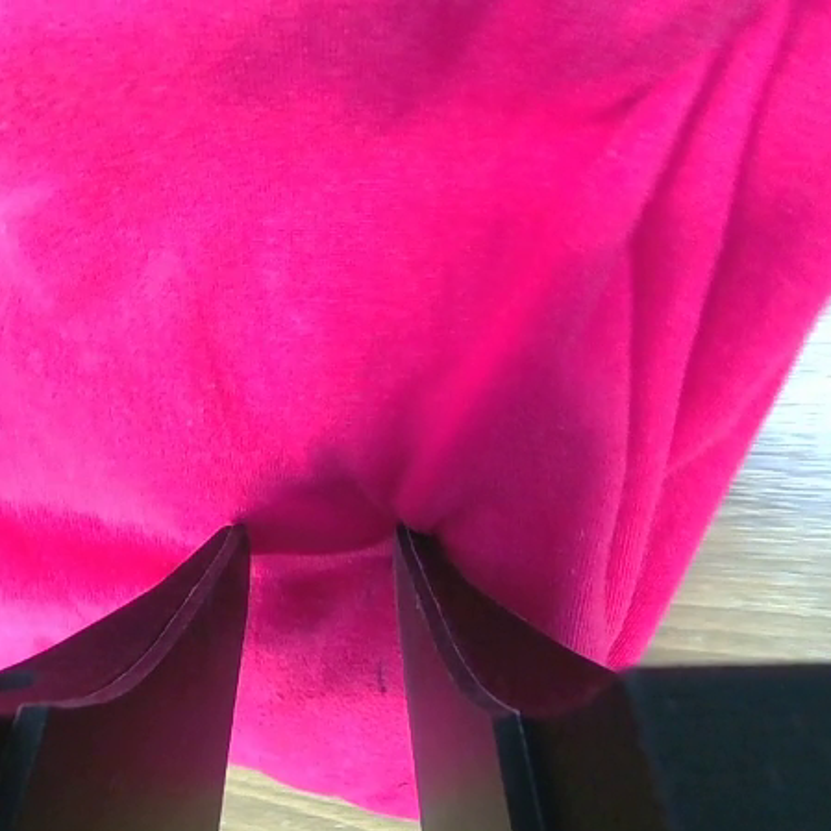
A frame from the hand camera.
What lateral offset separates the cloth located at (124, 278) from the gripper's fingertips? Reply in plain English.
In the left-right direction, the cloth is displaced from the claw by 0.036m to the left.

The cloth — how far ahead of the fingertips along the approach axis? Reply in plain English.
For the fingertips to be even with the cloth, the arm must advance 0.031m.

